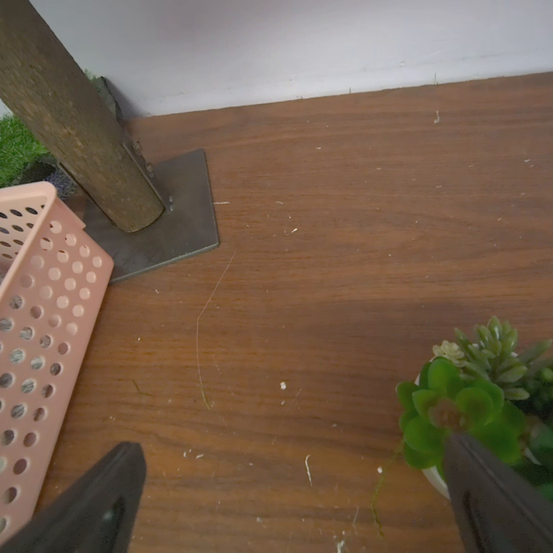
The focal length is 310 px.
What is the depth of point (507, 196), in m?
0.269
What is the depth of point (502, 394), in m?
0.136
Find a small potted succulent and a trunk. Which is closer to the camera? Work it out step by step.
Small potted succulent: pixel (497, 397), depth ≈ 13.7 cm
Trunk: pixel (56, 109), depth ≈ 22.5 cm
Depths: 13.7 < 22.5
Answer: small potted succulent
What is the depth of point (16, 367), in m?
0.208
